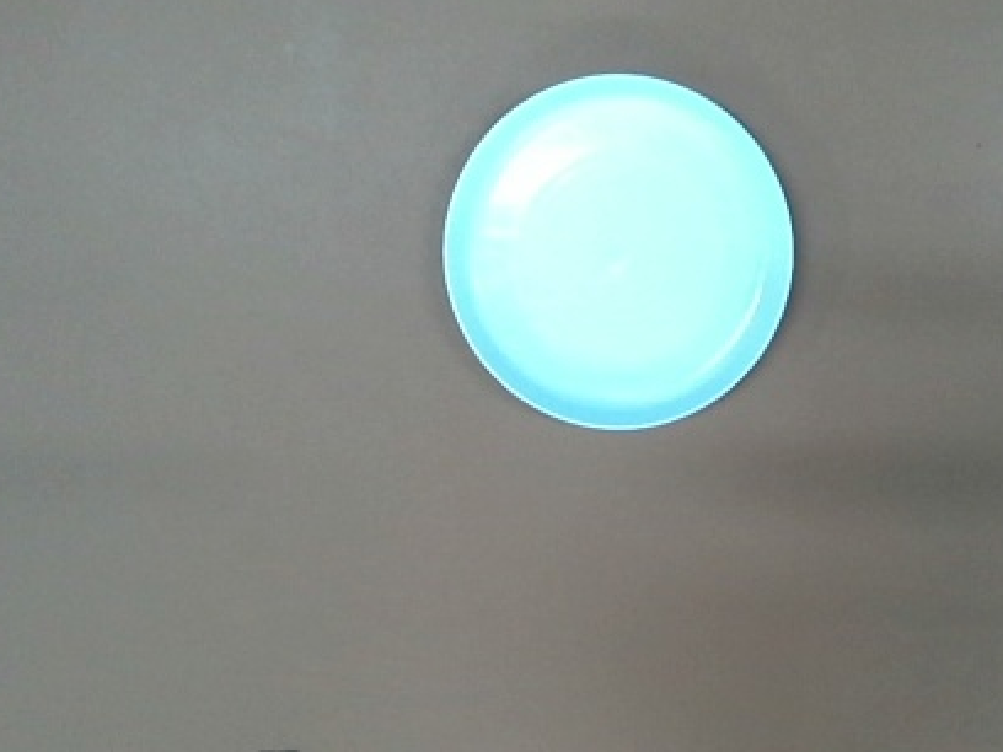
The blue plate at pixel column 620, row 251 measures 18.7 centimetres across.
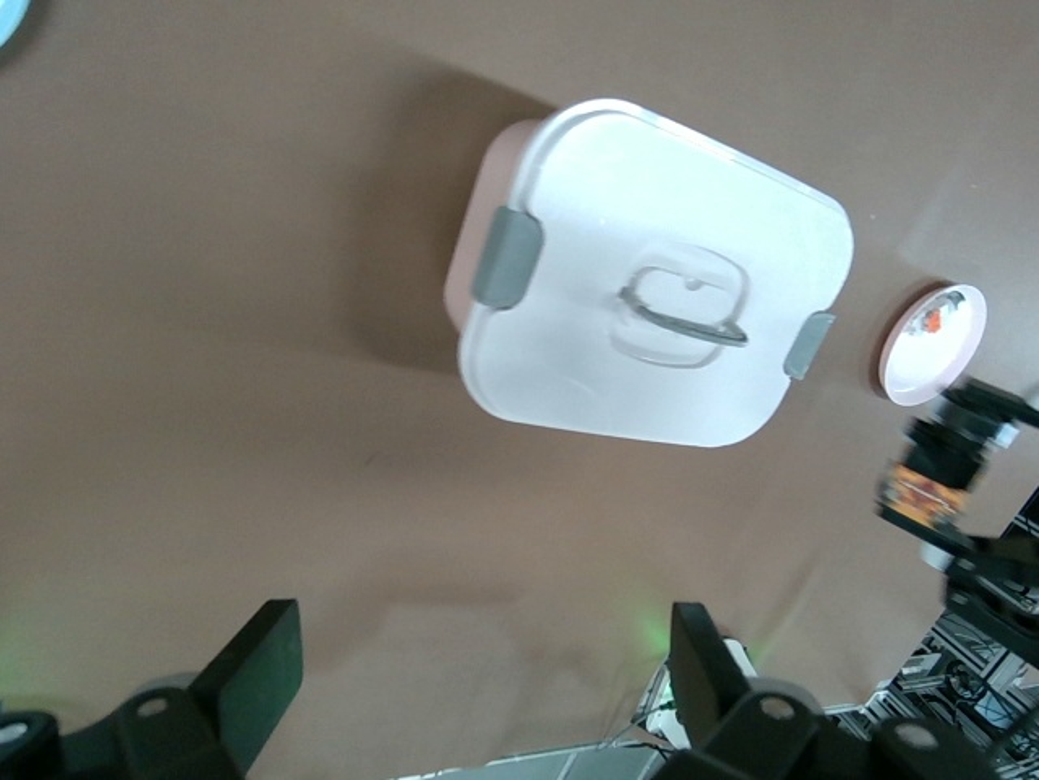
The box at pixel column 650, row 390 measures 33.2 centimetres across.
